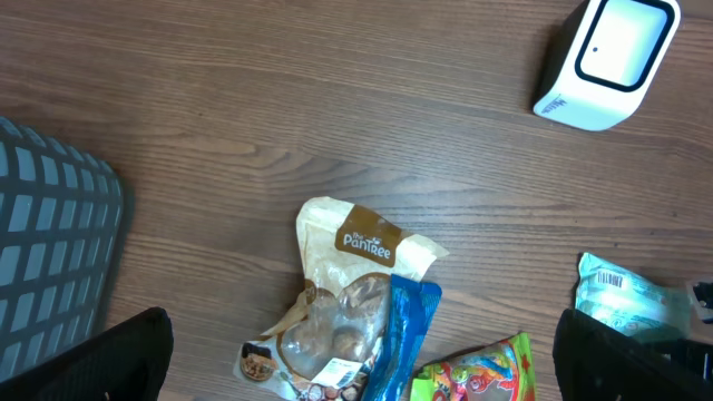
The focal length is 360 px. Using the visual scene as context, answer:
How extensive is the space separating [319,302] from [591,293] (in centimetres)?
30.2

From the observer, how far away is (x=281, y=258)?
40.7 cm

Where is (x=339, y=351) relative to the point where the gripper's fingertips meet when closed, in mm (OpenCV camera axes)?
(-17, 114, 261)

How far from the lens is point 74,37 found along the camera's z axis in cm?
41.9

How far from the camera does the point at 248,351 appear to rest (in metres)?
0.327

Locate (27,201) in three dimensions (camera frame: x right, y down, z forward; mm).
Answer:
(-223, -1, 241)

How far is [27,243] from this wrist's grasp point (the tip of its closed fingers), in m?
0.275

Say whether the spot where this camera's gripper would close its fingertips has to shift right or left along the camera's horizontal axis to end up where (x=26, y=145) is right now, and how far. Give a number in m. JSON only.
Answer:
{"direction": "left", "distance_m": 0.226}

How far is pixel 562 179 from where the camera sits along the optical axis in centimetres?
42.0

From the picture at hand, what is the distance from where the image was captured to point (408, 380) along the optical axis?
397 mm

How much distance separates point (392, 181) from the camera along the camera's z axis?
16.37 inches

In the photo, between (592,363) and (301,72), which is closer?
(592,363)

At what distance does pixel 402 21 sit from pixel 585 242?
336 millimetres

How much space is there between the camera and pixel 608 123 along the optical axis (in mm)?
395

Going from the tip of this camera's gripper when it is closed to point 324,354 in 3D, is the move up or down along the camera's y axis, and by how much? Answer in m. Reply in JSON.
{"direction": "down", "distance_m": 0.114}

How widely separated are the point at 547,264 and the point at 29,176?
0.480 metres

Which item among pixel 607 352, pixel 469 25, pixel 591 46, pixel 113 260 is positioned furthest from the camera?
pixel 469 25

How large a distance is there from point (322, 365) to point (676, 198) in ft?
1.467

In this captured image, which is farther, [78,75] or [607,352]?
[78,75]

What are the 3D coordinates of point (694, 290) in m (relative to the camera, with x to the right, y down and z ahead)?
(0.321, 0.084, 0.342)

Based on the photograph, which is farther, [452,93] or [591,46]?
[452,93]

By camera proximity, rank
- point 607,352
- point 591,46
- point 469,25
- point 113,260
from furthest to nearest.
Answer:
point 469,25 → point 113,260 → point 591,46 → point 607,352

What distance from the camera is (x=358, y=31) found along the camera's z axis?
42.7 cm

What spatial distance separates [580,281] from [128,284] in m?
0.511

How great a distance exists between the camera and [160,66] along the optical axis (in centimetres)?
41.9

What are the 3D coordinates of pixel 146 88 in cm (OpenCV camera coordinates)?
(-24.6, -13.2, 41.7)

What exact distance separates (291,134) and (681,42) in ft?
1.583
